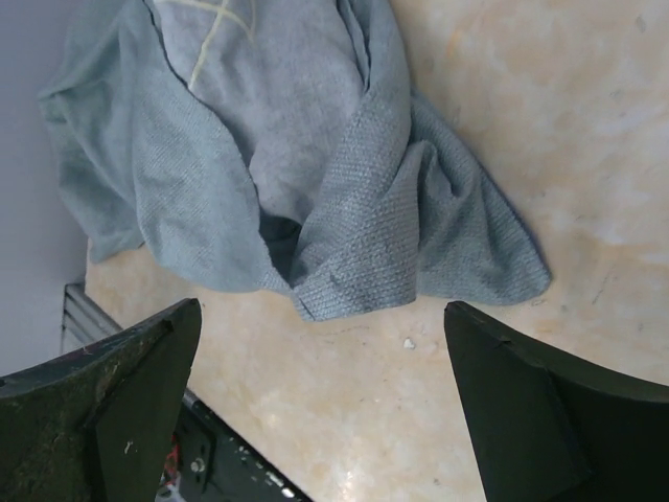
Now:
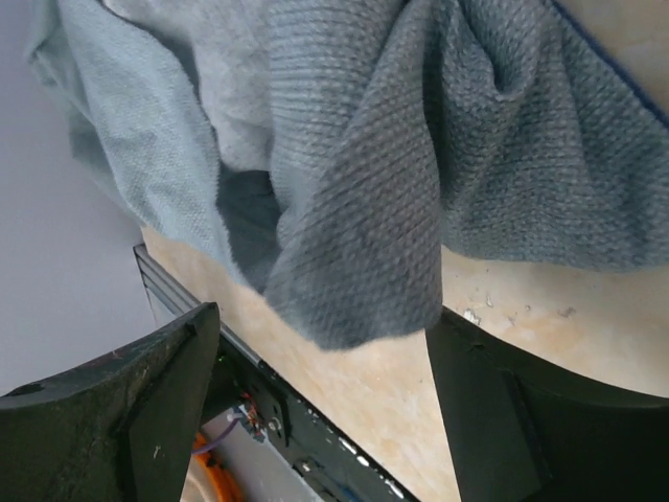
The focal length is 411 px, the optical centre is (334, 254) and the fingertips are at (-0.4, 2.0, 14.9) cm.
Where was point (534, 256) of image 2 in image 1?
[457, 295]
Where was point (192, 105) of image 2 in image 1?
[238, 166]
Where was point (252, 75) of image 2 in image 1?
[303, 158]
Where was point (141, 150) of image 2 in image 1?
[169, 189]
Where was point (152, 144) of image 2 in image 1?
[179, 188]
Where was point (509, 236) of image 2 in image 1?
[445, 280]
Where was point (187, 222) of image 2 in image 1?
[192, 252]
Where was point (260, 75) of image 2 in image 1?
[308, 160]
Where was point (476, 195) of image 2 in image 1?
[431, 251]
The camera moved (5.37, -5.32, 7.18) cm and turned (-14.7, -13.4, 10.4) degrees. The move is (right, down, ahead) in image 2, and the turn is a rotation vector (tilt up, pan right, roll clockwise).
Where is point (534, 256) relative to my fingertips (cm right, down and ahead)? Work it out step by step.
In image 1: (457, 295)
Lens distortion: small
Without the rotation = (457, 295) rotated by (14.7, 13.4, -10.4) degrees = (571, 152)
Parallax in y = 152 - 256 = -104 px
Pixels from centre = 152 - 254 = -102 px
Depth = (focal length × move down - pixels from centre × move ahead) / parallax = (411 × (-5.32) - (-102) × 7.18) / (-104) = (-2186.52 - (-732.36)) / (-104) = -1454.16 / (-104) = 14.0 cm
Right of the camera = (x - centre x) × depth / focal length = (534 - 334) × 14.0 / 411 = 6.8 cm
Down from the camera = (y - centre y) × depth / focal length = (256 - 254) × 14.0 / 411 = 0.1 cm
From the fingertips = (right, down, depth) - fingertips = (6.8, 0.1, 14.0) - (-0.4, 2.0, 14.9) = (7.2, -1.9, -0.9) cm
If I closed now, would that point be between the fingertips? no
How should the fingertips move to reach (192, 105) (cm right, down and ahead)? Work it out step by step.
In image 1: (238, 166)
Lens distortion: small
Without the rotation = (238, 166) rotated by (14.7, 13.4, -10.4) degrees = (307, 64)
Parallax in x = 307 - 192 = 115 px
Pixels from centre = 307 - 334 = -27 px
Depth = (focal length × move right - pixels from centre × move ahead) / parallax = (411 × 5.37 - (-27) × 7.18) / 115 = (2207.07 - (-193.86)) / 115 = 2400.93 / 115 = 20.9 cm
Right of the camera = (x - centre x) × depth / focal length = (192 - 334) × 20.9 / 411 = -7.2 cm
Down from the camera = (y - centre y) × depth / focal length = (105 - 254) × 20.9 / 411 = -7.6 cm
From the fingertips = (right, down, depth) - fingertips = (-7.2, -7.6, 20.9) - (-0.4, 2.0, 14.9) = (-6.8, -9.6, 6.0) cm
If I closed now, would that point be between the fingertips? no
